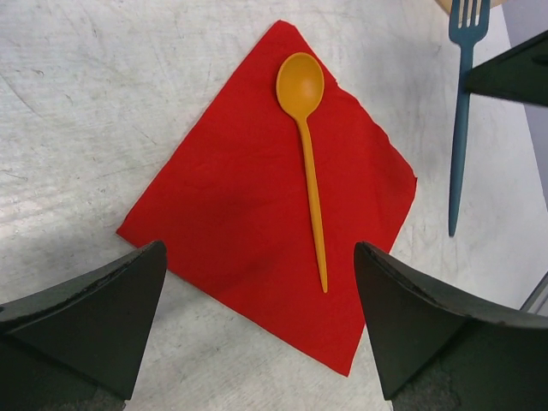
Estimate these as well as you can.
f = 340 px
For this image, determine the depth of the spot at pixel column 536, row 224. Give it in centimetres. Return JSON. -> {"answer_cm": 51.6}
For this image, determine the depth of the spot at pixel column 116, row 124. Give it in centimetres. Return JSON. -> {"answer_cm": 18.5}
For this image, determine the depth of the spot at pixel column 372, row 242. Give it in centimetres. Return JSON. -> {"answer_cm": 29.2}
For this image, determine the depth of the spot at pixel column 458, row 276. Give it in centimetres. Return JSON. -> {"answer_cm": 37.4}
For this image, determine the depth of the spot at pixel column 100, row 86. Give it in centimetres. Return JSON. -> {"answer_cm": 18.2}
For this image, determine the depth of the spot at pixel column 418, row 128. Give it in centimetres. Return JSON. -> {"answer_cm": 35.2}
